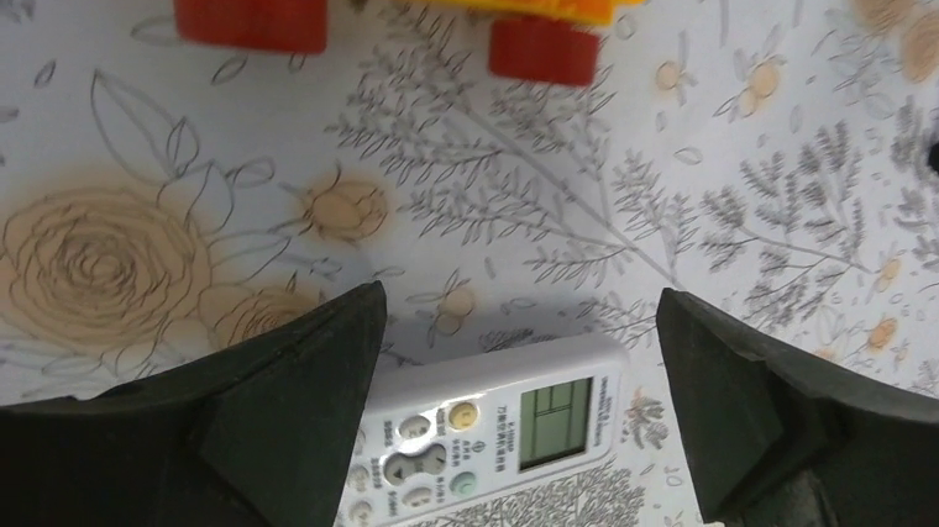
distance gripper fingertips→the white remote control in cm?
Roughly 3.8 cm

